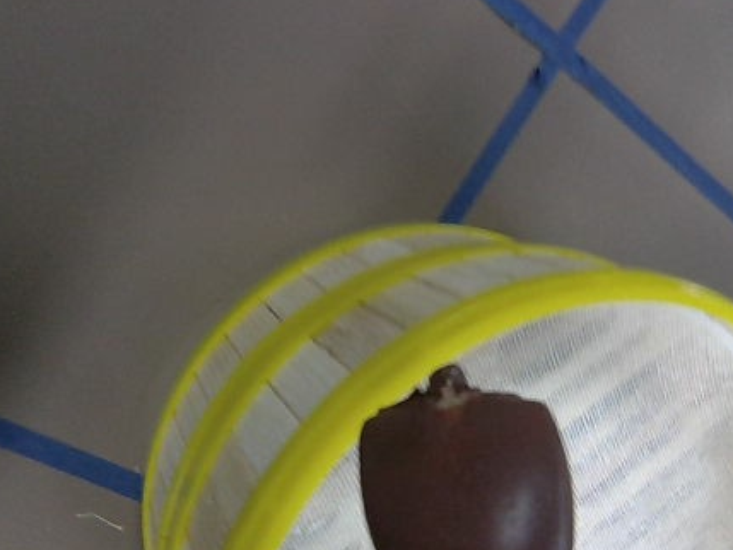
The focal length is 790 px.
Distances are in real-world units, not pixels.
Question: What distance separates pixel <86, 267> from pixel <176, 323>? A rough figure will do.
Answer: 4 cm.

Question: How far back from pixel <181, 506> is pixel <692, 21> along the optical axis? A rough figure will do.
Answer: 12 cm.

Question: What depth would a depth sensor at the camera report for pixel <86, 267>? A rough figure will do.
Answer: 28 cm.

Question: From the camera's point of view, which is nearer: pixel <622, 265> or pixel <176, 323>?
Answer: Pixel <176, 323>.

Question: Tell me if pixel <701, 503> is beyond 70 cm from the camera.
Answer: No.

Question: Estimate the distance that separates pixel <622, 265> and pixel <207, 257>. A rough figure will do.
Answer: 19 cm.

